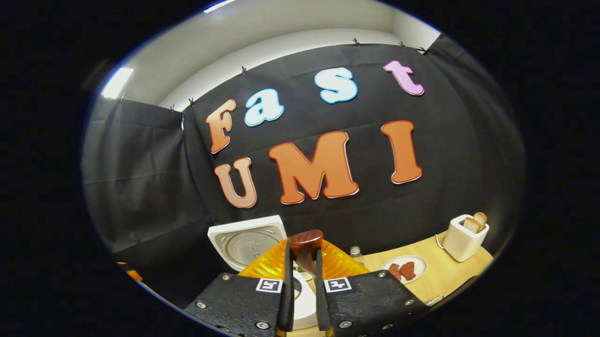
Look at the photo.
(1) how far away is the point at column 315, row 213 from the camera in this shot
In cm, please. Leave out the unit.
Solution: 69.0
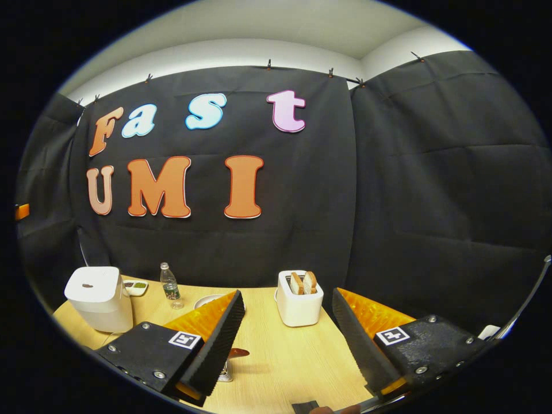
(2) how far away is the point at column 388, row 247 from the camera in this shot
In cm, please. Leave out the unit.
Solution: 64.4
